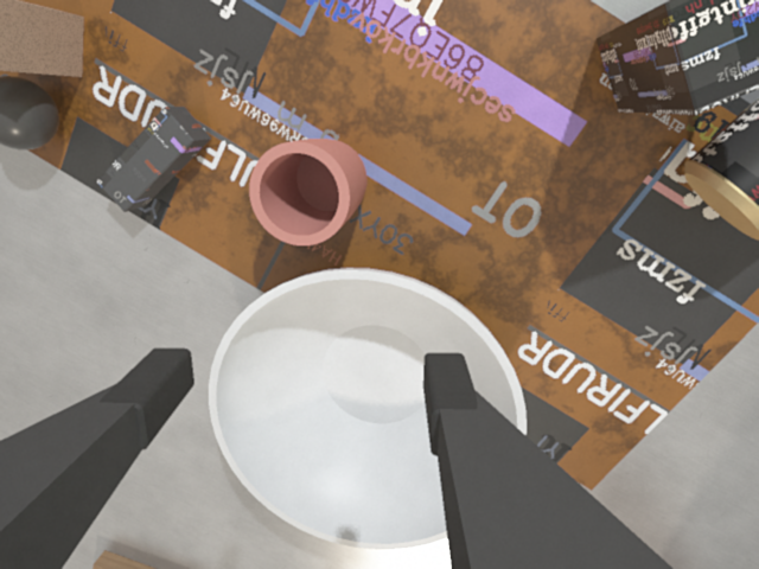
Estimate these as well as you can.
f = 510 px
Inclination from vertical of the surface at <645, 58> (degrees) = 0
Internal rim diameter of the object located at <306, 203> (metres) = 0.04
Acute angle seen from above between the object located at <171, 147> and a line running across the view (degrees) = 40
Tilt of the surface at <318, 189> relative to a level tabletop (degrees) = 0
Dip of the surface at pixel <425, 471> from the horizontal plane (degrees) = 41
